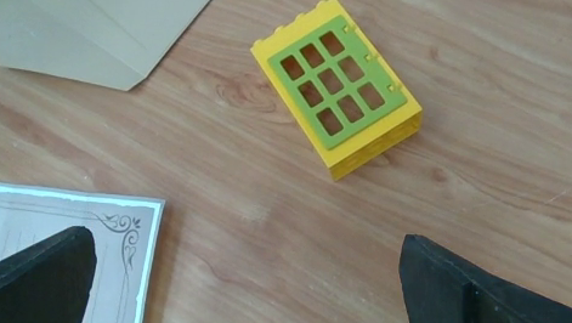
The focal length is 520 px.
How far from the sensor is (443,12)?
35.7 centimetres

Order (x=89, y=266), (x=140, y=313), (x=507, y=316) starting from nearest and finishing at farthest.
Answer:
(x=507, y=316) → (x=89, y=266) → (x=140, y=313)

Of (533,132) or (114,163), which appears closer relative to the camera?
(533,132)

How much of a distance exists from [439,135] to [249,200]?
0.416ft

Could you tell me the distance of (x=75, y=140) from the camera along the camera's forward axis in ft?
1.233

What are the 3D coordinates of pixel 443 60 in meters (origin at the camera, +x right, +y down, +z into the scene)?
(0.102, -0.066, 0.346)

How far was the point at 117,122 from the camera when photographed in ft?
1.227

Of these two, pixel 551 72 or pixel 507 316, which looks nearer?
pixel 507 316

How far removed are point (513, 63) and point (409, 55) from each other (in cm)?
6.4

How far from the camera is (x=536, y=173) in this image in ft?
1.028

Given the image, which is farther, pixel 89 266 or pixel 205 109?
pixel 205 109

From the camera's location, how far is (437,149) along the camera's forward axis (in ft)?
1.074

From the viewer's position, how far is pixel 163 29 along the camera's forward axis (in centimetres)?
39.0

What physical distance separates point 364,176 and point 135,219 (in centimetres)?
15.0

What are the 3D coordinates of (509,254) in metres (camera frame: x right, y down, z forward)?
(0.128, 0.054, 0.302)

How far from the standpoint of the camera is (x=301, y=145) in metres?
0.344

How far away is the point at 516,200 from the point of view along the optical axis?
0.310 m

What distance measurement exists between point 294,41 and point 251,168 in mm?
85

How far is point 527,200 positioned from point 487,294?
238 mm

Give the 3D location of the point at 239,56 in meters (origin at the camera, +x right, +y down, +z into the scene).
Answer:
(-0.033, -0.074, 0.373)

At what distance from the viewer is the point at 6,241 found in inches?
14.14

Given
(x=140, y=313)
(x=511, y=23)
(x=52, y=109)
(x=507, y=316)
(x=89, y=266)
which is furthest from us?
(x=52, y=109)

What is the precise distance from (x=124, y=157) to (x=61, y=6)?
0.146 meters
